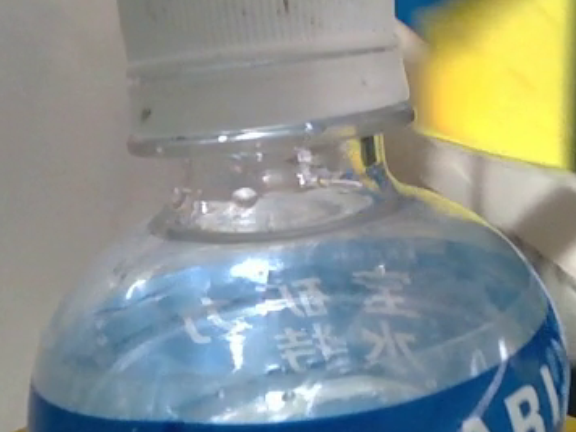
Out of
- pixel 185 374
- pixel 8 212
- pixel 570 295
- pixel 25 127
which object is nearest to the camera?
pixel 185 374

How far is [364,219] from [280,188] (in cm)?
1.0

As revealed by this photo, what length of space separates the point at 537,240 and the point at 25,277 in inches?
21.51

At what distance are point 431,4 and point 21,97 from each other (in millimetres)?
390

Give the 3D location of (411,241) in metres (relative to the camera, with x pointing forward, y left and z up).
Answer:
(0.070, -0.014, -0.003)

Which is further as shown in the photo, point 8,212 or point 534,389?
point 8,212

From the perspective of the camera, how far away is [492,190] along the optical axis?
2.326 feet

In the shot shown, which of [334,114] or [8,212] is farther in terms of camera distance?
[8,212]

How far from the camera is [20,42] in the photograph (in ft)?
1.863

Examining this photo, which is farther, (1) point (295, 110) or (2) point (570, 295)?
(2) point (570, 295)

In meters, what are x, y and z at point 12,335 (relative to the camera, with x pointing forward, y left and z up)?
(0.403, 0.173, -0.075)

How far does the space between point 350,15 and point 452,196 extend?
69.1cm

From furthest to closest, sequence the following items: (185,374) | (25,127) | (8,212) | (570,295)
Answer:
(570,295) → (25,127) → (8,212) → (185,374)

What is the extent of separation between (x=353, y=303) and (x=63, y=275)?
416 millimetres

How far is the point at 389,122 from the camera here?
0.075 metres

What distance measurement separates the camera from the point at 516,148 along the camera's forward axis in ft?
0.527

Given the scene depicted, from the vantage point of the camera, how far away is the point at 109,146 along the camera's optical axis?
538 millimetres

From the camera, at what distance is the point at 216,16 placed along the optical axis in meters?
0.067

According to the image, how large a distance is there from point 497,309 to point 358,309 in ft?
0.048

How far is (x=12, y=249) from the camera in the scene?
43.9cm

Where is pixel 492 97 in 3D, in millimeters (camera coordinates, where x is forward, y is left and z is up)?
(151, -49, 28)

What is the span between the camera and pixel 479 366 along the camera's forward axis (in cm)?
5.9

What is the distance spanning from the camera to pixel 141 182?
52.9 cm
